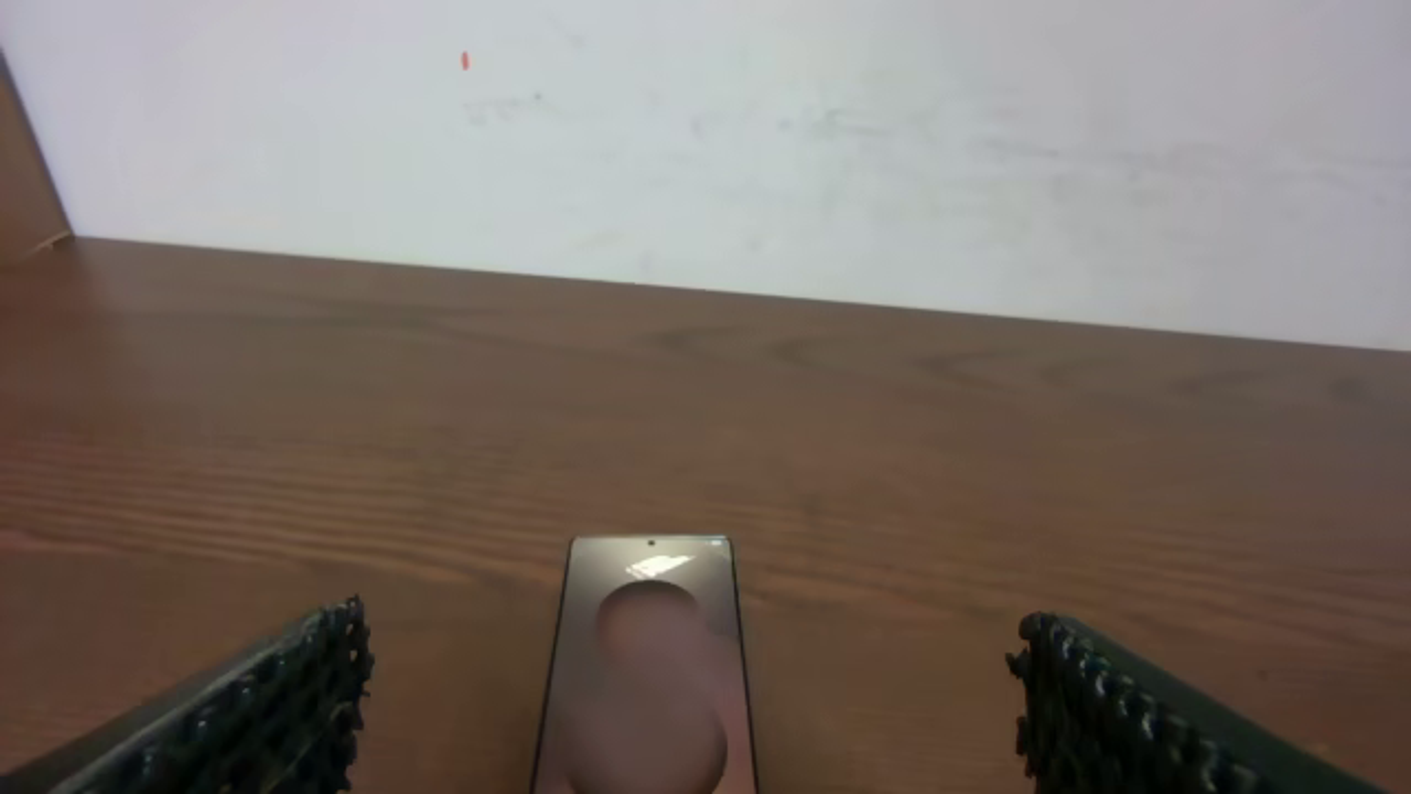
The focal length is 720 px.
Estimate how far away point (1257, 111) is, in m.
0.537
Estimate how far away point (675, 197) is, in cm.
56.4
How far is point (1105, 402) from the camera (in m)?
0.504
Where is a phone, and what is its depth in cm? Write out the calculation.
Pixel: (644, 724)
Endpoints: (552, 664), (744, 664)
Size in the image = 744 - 552 = 192 px
Real size ≈ 7.5 cm
Distance from the camera = focal length · real size / size in the image = 720 · 7.5 / 192 = 28.1 cm
